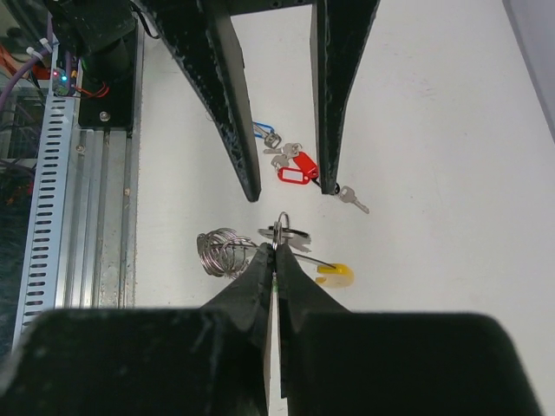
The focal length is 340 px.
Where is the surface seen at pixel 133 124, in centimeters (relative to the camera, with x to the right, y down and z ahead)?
(-20.5, -12.2, 47.6)

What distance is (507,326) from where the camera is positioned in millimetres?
476

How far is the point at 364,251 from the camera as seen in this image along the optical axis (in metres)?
0.47

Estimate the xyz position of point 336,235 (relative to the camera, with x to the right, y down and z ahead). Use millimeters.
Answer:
(80, 35, 475)

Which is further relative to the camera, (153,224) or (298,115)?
(298,115)

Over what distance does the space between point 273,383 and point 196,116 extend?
0.47 metres

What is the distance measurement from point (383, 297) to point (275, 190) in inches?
8.27

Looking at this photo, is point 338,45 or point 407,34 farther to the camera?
point 407,34

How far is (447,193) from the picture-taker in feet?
1.73

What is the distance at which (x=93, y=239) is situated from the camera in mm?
421

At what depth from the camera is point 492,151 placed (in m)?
0.57

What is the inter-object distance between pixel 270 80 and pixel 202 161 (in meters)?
0.18

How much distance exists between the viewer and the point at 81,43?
388 millimetres

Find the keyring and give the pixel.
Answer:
[285, 230]

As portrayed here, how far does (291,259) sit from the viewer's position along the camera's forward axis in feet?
0.40

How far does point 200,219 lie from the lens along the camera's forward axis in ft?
1.47

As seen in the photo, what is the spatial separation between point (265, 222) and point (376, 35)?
413mm

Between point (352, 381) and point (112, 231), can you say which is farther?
point (112, 231)
